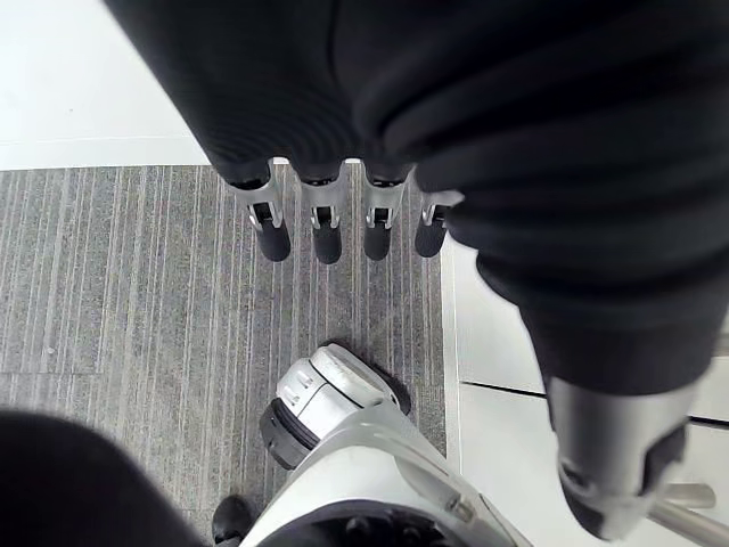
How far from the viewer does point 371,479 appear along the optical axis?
0.394ft

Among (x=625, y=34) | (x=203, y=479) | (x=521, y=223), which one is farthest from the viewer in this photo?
(x=203, y=479)

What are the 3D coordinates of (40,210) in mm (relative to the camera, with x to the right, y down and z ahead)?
(-599, -131, 609)

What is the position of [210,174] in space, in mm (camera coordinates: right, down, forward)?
(-296, -194, 616)

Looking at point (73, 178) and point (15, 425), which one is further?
point (73, 178)

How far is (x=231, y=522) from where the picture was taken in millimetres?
511

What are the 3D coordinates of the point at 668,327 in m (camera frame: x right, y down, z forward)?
(0.053, 0.008, 0.062)

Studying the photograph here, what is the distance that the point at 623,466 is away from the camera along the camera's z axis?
0.09m

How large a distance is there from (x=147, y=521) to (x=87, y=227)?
2.371ft

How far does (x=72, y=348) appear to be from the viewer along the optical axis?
1.898 ft

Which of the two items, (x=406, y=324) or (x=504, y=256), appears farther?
(x=406, y=324)

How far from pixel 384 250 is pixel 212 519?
23.10 inches

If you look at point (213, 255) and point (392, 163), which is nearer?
point (392, 163)

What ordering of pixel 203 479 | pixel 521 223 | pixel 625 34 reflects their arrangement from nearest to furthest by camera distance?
pixel 625 34 → pixel 521 223 → pixel 203 479

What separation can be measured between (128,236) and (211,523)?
49.7cm

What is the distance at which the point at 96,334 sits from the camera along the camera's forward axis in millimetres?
581

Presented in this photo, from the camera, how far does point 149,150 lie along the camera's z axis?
0.60 m

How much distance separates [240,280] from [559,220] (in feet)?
1.94

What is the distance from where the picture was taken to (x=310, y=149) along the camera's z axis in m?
0.09

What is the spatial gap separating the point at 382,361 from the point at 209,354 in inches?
11.36

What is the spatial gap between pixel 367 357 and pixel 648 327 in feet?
1.72

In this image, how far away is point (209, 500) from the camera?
54.8 cm

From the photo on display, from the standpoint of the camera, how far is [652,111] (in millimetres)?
47
